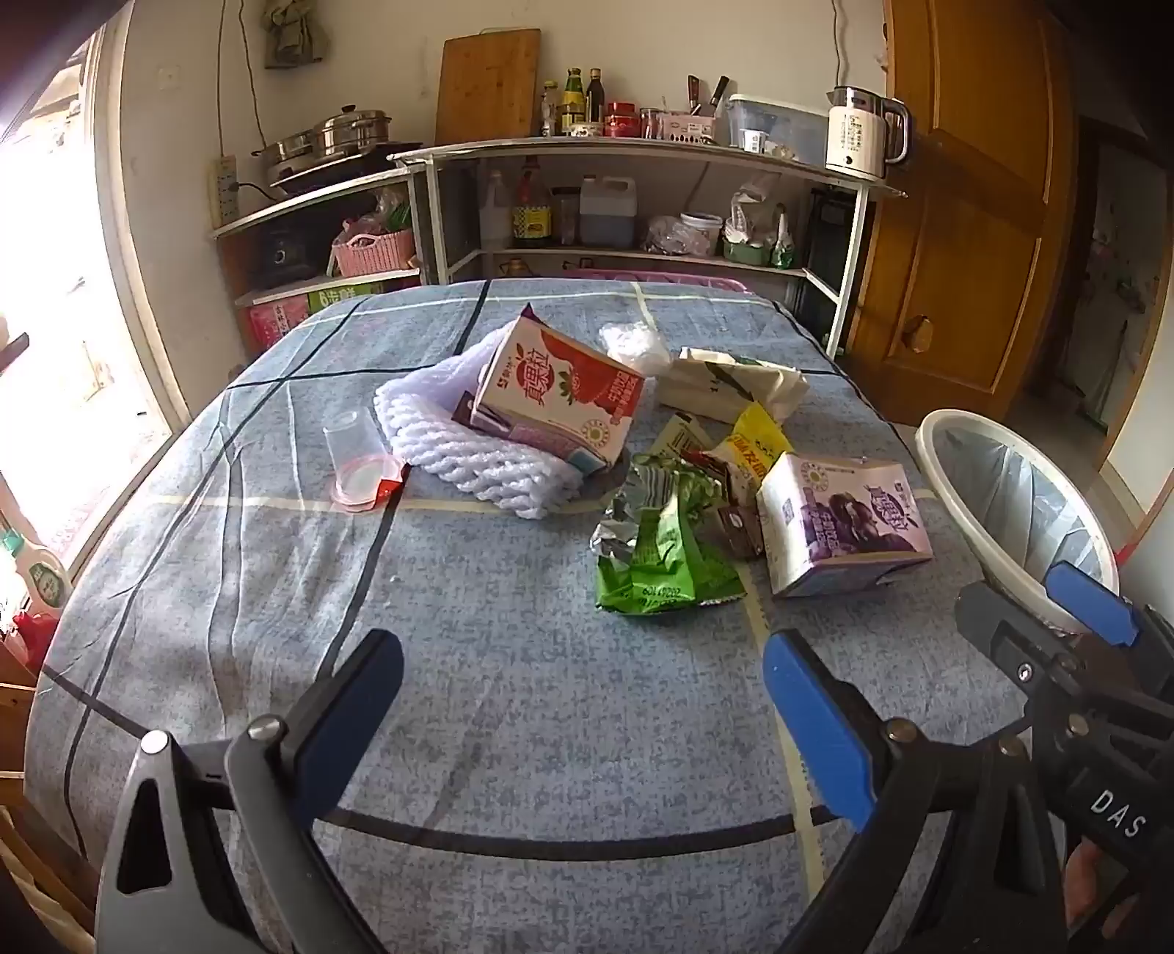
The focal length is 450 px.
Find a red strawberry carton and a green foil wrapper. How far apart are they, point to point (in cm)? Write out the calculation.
Red strawberry carton: pixel (548, 392), depth: about 20.4 cm
Green foil wrapper: pixel (654, 568), depth: about 16.5 cm
Gap across the image: about 8.6 cm
Depth gap = 20.4 - 16.5 = 3.9 cm
Straight-line distance = sqrt(gap across the image^2 + depth gap^2) = sqrt(8.6^2 + 3.9^2) = 9.4 cm
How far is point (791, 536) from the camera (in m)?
0.16
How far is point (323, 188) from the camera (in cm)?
75.2
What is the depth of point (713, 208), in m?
1.14
